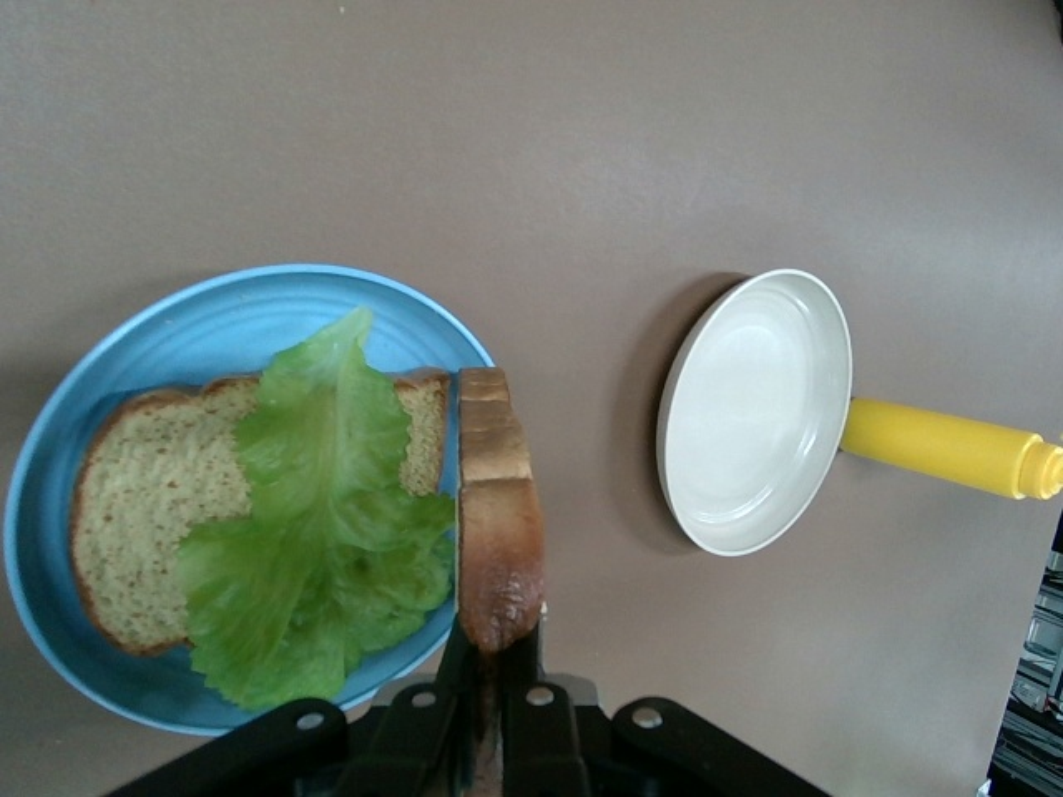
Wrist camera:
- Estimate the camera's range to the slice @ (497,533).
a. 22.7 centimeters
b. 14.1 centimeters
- b
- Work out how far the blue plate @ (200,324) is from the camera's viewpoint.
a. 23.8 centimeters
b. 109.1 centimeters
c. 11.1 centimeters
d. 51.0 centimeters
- a
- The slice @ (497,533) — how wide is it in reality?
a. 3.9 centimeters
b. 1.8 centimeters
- b
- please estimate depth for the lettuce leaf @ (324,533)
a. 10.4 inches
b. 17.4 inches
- a
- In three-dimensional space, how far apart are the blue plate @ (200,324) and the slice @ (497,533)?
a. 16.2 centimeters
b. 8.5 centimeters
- a
